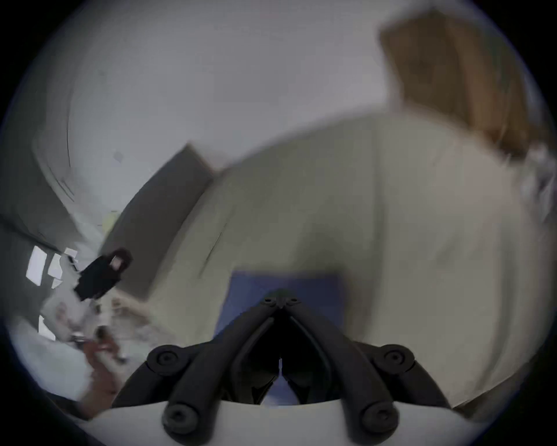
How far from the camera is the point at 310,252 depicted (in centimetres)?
29.5

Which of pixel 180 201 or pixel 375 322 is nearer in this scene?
pixel 375 322

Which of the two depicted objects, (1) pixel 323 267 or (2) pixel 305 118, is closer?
(1) pixel 323 267

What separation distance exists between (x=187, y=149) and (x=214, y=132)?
0.240 meters

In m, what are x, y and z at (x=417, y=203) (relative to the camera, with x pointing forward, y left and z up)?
(0.220, -0.244, 0.035)

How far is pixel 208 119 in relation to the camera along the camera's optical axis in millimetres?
973

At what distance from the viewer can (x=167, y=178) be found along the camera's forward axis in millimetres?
875

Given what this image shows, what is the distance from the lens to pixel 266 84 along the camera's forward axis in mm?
744

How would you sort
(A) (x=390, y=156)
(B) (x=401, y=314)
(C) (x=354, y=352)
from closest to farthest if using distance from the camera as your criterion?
1. (C) (x=354, y=352)
2. (B) (x=401, y=314)
3. (A) (x=390, y=156)

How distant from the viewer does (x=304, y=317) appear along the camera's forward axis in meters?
0.074

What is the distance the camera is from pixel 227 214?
603mm

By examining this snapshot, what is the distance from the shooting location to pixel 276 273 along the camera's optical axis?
31.0 centimetres

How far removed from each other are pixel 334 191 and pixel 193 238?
61.9cm

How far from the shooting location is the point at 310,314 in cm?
7.7

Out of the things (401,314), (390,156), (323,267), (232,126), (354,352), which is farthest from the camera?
(232,126)

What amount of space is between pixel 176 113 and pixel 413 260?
1.535 m

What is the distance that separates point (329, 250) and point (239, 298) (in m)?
0.211

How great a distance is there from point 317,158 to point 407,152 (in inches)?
10.77

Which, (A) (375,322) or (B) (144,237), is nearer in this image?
(A) (375,322)

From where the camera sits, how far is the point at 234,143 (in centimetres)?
112.7

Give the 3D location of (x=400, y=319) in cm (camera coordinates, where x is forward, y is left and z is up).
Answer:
(14.6, -15.3, -12.1)

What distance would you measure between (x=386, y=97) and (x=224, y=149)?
1.176 metres

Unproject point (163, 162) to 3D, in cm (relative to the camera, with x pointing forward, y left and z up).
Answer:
(134.9, 117.6, 62.6)
